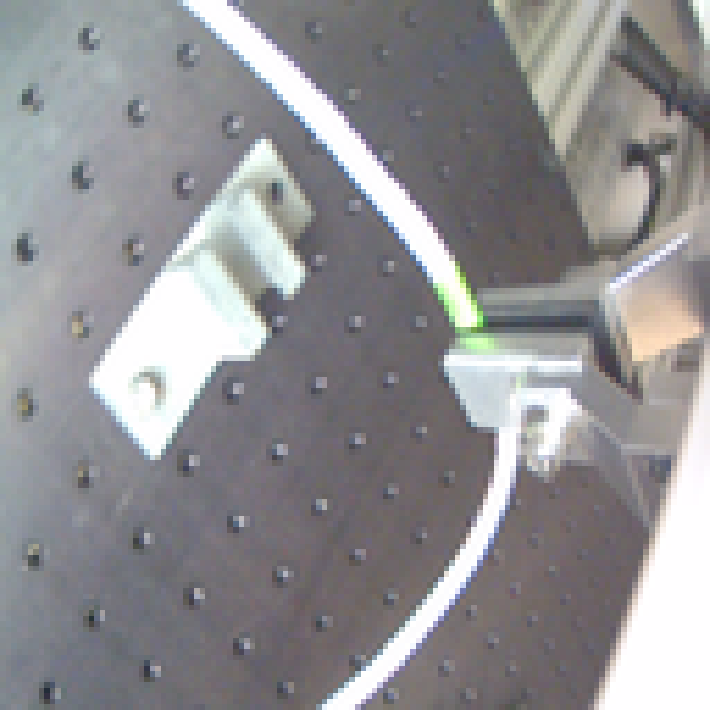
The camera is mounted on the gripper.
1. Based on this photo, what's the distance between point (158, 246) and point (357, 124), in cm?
8.9 centimeters
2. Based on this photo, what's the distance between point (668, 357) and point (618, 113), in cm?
41.8 centimeters
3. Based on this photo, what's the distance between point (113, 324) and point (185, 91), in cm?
6.2 centimeters
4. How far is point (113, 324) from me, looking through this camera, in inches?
6.5 inches
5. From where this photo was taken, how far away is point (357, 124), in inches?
8.7 inches
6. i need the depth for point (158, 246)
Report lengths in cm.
17.3 centimeters
